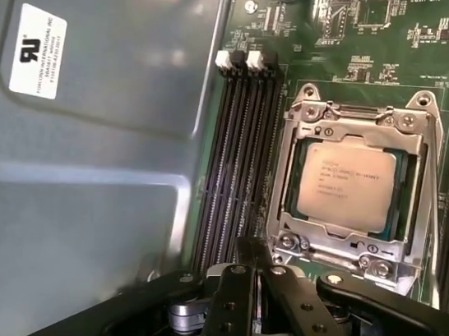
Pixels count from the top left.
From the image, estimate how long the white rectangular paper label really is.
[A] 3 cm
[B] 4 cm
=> [A] 3 cm
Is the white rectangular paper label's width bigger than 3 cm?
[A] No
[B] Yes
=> [A] No
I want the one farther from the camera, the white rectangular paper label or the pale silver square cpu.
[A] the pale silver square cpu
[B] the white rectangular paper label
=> [A] the pale silver square cpu
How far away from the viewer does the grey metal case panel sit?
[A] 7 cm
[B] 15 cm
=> [B] 15 cm
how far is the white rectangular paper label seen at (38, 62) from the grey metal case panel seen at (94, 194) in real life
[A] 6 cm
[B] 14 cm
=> [A] 6 cm
